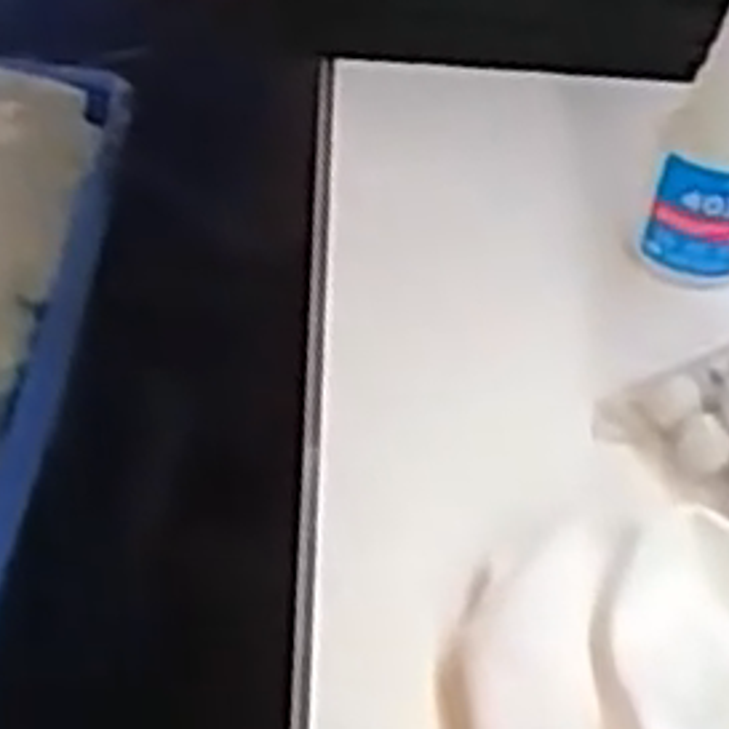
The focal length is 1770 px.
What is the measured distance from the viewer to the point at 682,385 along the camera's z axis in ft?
1.580

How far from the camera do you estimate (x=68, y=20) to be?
1.067 meters

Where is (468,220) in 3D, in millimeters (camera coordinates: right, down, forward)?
(34, -47, 571)

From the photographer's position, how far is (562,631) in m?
0.426

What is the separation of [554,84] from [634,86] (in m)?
0.027

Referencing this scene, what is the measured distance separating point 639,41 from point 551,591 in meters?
0.223

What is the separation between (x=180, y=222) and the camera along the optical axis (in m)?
1.173

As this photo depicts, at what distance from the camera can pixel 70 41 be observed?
107.7 cm

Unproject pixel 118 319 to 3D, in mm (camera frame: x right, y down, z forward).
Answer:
(-169, -31, 1219)

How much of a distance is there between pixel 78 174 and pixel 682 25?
1.420 ft

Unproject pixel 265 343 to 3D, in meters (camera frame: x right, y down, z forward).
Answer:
(-0.067, -0.015, 1.200)

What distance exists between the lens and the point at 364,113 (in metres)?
0.584

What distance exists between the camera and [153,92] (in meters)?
1.112

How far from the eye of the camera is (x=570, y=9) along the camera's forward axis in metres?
0.571

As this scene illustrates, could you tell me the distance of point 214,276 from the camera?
119.2 cm
